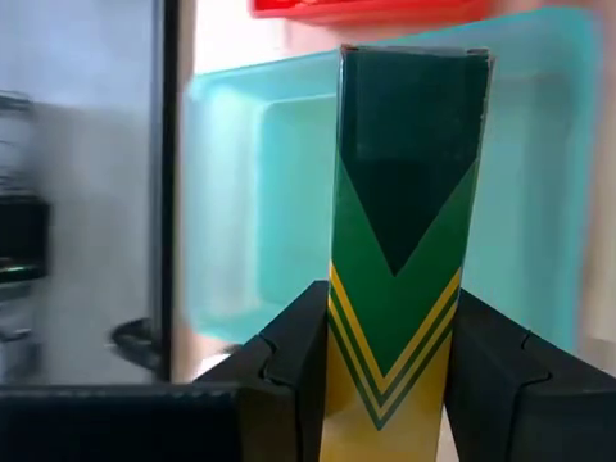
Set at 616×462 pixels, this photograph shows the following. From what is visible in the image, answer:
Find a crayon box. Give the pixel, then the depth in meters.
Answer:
(403, 231), 0.078 meters

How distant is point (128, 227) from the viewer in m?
1.946

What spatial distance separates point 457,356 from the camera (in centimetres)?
7.9

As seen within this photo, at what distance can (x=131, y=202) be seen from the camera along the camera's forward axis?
75.70 inches

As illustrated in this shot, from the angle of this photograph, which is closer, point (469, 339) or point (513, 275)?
point (469, 339)

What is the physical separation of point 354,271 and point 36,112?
284.2 centimetres

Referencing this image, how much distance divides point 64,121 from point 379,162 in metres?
2.549

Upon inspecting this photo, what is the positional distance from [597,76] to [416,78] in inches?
7.72

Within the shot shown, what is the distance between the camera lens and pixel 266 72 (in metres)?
0.300

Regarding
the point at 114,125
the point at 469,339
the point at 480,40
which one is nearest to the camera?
the point at 469,339

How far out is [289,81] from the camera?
0.992 ft

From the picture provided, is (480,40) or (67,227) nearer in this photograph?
(480,40)

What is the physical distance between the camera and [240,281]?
366mm

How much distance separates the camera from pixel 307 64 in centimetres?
26.8

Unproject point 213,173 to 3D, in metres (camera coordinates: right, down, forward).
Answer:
(-0.085, -0.052, 0.387)

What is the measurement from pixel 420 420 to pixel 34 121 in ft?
9.416

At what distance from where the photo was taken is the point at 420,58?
70mm

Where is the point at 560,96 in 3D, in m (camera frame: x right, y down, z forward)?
(0.138, -0.073, 0.216)
